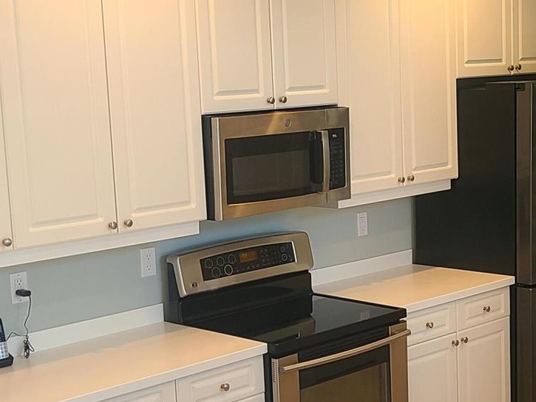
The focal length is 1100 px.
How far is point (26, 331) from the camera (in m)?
4.04
